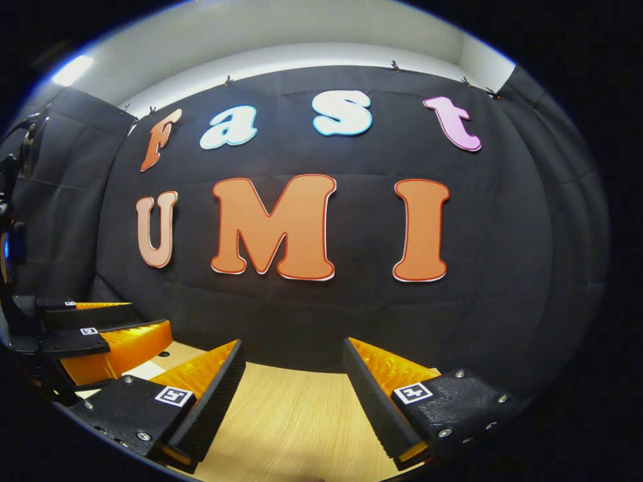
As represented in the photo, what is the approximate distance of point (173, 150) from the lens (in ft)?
2.189

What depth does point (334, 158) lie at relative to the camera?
57.8 centimetres

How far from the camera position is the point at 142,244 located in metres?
0.641

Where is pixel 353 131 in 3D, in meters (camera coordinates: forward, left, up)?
(0.580, -0.109, 0.377)

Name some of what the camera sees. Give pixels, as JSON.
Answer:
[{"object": "table", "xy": [287, 415]}]

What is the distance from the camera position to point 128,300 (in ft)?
2.128

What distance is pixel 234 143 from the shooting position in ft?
2.065

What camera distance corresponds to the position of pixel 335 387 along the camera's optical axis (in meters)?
0.507

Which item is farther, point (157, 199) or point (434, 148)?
point (157, 199)

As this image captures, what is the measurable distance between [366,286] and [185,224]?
1.995ft

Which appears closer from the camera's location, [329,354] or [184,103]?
[329,354]

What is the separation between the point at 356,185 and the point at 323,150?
0.519ft

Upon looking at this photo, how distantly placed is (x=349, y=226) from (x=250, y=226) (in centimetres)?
27.2

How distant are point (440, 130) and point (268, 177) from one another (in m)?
0.595

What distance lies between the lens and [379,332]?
54.9 cm

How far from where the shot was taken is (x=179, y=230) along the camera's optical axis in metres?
0.618

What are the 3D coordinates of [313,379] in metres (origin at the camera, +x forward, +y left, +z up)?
(0.551, 0.007, -0.494)

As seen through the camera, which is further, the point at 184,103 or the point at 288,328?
the point at 184,103
